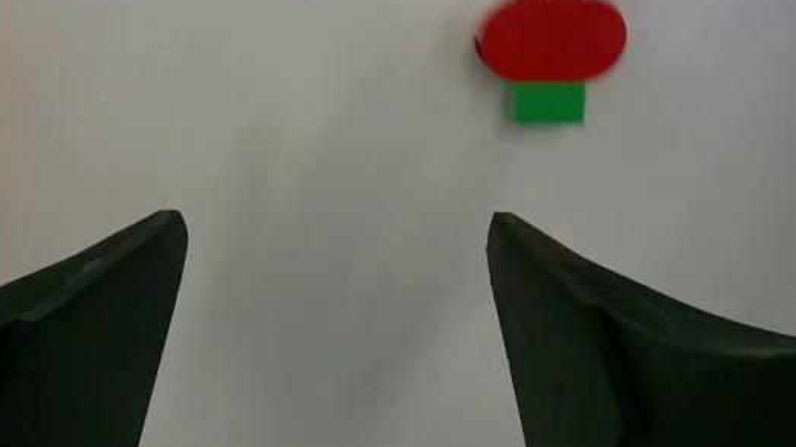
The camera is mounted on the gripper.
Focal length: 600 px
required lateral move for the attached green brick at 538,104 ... right
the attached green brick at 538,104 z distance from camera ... 274 mm
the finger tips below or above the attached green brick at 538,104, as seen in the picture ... below
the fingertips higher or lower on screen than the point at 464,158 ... lower
